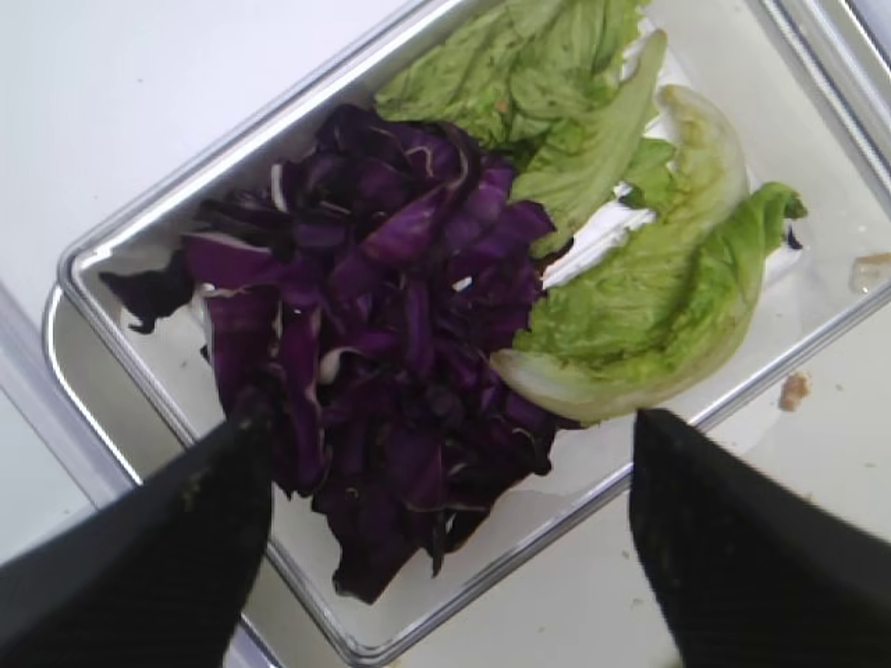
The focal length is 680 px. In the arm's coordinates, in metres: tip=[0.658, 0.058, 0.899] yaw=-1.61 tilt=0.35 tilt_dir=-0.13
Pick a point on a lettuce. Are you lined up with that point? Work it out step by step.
Lettuce: at (627, 279)
Spot straight below the gripper: (439, 390)
Offset right in the image: about 0.059 m
Offset up in the image: about 0.032 m
Image right, in the arm's axes = (cos(yaw), sin(yaw)) = (cos(-1.61), sin(-1.61)) = (-0.039, -0.999)
Image up, in the arm's axes = (-sin(yaw), cos(yaw)) = (0.999, -0.039)
Move = offset right * image right + offset up * image up = 0.059 * (-0.039, -0.999) + 0.032 * (0.999, -0.039) = (0.030, -0.060) m
Goal = tip + move = (0.658, 0.058) + (0.030, -0.060) = (0.688, -0.002) m
Distance to move = sqrt(0.030^2 + (-0.060)^2) = 0.067 m
Lined up (within 0.02 m)? 0.067 >= 0.02, so no
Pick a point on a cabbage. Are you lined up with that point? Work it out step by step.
Cabbage: at (375, 334)
Spot straight below the gripper: (439, 390)
Offset right in the image: about -0.019 m
Offset up in the image: about 0.016 m
Image right, in the arm's axes = (cos(yaw), sin(yaw)) = (cos(-1.61), sin(-1.61)) = (-0.039, -0.999)
Image up, in the arm's axes = (-sin(yaw), cos(yaw)) = (0.999, -0.039)
Move = offset right * image right + offset up * image up = -0.019 * (-0.039, -0.999) + 0.016 * (0.999, -0.039) = (0.017, 0.018) m
Goal = tip + move = (0.658, 0.058) + (0.017, 0.018) = (0.675, 0.076) m
Distance to move = sqrt(0.017^2 + 0.018^2) = 0.025 m
Lined up (within 0.02 m)? 0.025 >= 0.02, so no
